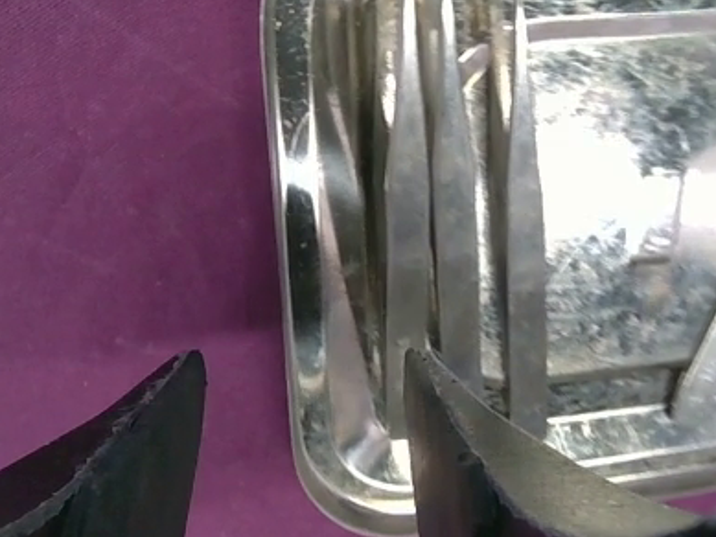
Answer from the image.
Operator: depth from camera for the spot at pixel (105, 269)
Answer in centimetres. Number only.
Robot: 16.0
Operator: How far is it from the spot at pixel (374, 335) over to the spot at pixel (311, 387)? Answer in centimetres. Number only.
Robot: 2.0
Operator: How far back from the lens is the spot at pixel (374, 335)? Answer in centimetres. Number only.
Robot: 17.8
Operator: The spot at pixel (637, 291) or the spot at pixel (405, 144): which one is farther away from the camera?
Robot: spot at pixel (637, 291)
